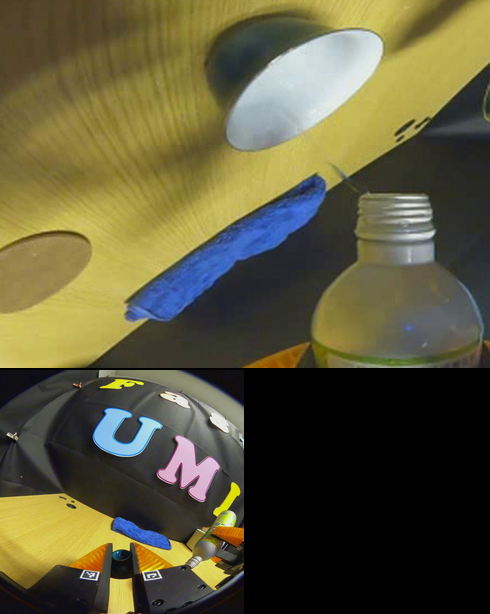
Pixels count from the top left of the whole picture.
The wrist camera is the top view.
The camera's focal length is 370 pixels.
<question>From the viewpoint of this shot, is the spot at (165, 60) under 9 centimeters away?</question>
<answer>no</answer>
<question>Find the distance between the spot at (169, 249) and the camera. Measure in cm. Roughly is fine. Number only.</question>
<answer>34</answer>
<question>Which is closest to the camera between the spot at (368, 266) and the spot at (229, 362)?</question>
<answer>spot at (368, 266)</answer>
<question>How far does the camera sit from the spot at (339, 339)? Measure in cm. Roughly is fine. Number only.</question>
<answer>10</answer>
<question>Let me know the depth of the spot at (453, 346). Measure in cm. Roughly is fine. Number only.</question>
<answer>8</answer>
